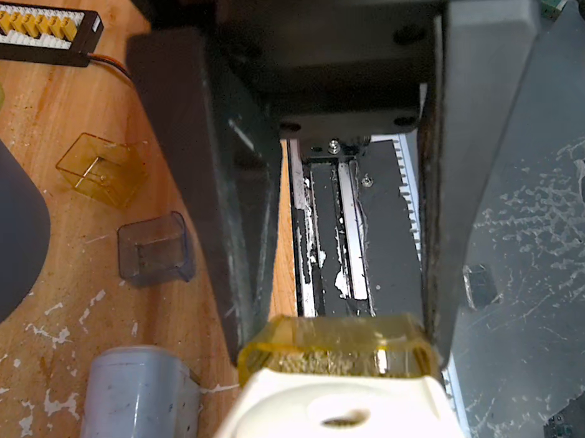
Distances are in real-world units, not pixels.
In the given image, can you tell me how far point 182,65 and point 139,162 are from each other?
37.5 cm

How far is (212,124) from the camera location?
0.346 ft

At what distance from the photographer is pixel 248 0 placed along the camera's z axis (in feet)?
0.325

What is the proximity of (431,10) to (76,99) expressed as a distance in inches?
19.25

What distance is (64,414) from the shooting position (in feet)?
1.092

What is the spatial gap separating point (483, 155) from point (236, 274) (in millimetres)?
65

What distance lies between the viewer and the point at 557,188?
43.1 centimetres

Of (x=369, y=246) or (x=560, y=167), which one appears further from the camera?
(x=560, y=167)

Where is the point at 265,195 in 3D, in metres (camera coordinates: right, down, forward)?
(-0.008, -0.006, 0.134)

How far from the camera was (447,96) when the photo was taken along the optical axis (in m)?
0.091

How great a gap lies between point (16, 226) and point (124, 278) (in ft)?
0.287

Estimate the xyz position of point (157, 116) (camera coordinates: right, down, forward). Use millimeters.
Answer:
(-32, -22, 108)

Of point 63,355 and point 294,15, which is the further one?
point 63,355

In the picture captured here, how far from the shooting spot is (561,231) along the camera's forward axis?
404 millimetres

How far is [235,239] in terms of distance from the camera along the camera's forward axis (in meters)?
0.110

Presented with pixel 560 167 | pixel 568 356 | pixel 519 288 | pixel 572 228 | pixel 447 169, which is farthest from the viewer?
pixel 560 167

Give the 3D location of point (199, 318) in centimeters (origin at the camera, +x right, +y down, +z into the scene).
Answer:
(-7.9, 8.3, 36.9)

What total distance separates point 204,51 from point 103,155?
0.395m

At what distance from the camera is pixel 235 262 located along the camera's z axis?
10.9cm

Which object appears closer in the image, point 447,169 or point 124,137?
point 447,169

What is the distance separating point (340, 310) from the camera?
37.1 cm

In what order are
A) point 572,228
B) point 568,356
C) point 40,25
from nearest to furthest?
point 568,356, point 572,228, point 40,25

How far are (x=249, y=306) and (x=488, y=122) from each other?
72 millimetres
